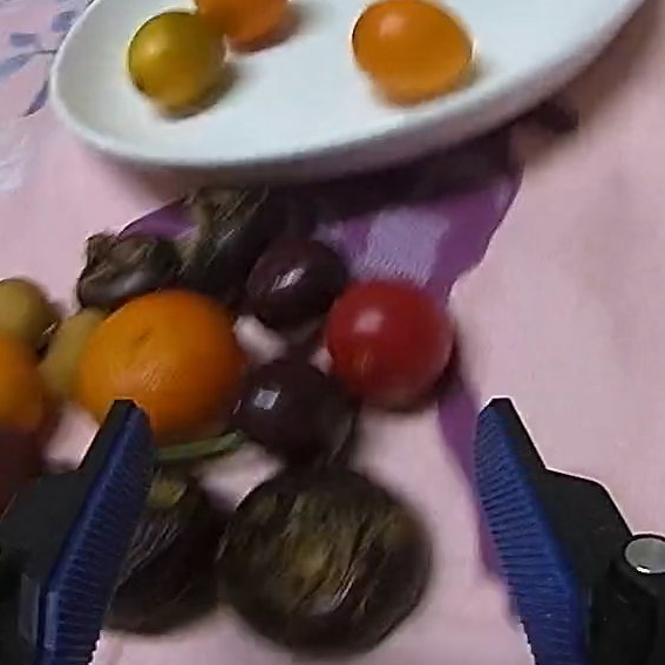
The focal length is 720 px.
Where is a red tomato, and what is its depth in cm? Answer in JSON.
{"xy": [385, 331], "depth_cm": 15.7}
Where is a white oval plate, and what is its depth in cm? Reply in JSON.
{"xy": [542, 2], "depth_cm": 26.4}
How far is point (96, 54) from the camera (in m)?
0.315
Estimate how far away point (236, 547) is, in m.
0.135
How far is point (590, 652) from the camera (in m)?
0.065
